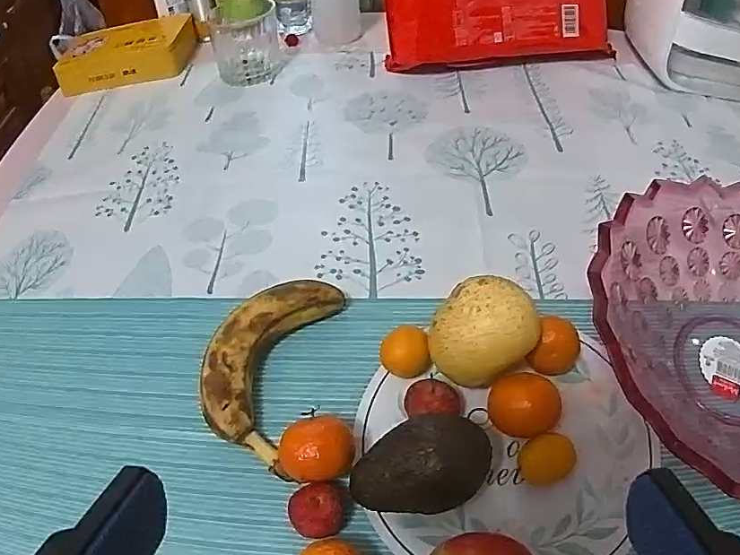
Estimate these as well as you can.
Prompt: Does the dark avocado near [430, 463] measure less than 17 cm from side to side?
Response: Yes

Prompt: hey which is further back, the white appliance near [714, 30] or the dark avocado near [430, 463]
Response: Seen from the camera, of the white appliance near [714, 30] and the dark avocado near [430, 463] the further one is the white appliance.

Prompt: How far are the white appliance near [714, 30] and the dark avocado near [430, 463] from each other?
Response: A string stretched from the white appliance near [714, 30] to the dark avocado near [430, 463] would measure 58.6 cm.

